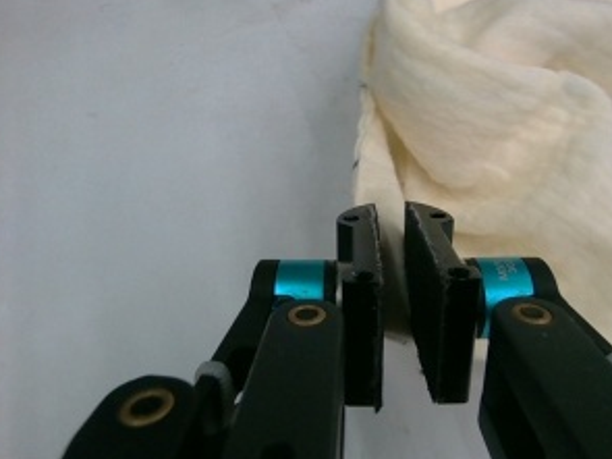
**Question:** Estimate how far from the lens the point at (61, 194) is.
A) 17.8 cm B) 8.2 cm
**Answer:** A)

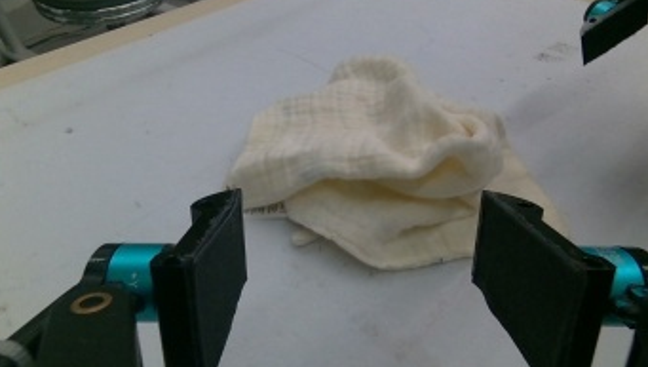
**Question:** Estimate how far from the lens the point at (293, 56) is.
A) 21.7 cm B) 38.2 cm
**Answer:** B)

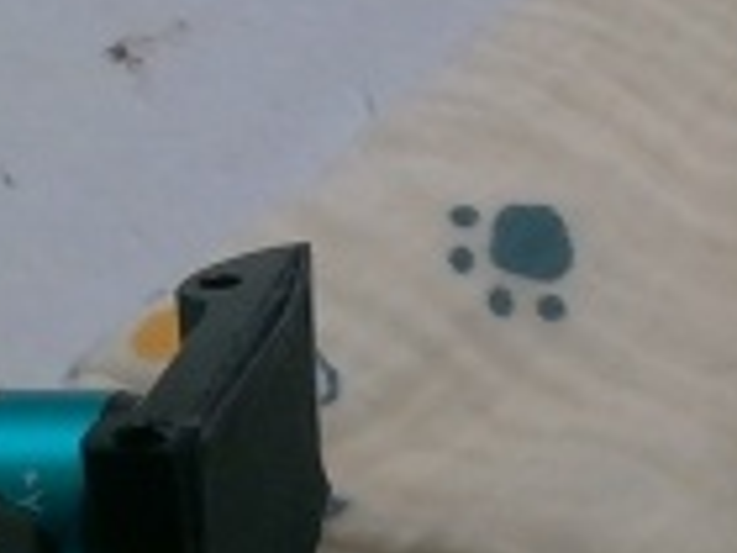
**Question:** Estimate how far from the lens the point at (76, 176) is.
A) 7.9 cm B) 3.7 cm C) 16.6 cm D) 1.8 cm
**Answer:** C)

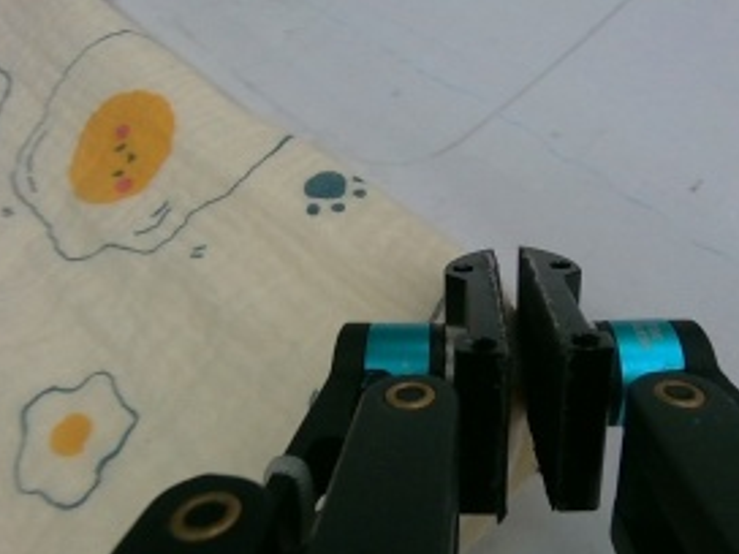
**Question:** Estimate how far from the lens the point at (539, 234) is.
A) 47.8 cm B) 13.6 cm C) 89.4 cm D) 25.5 cm
**Answer:** B)

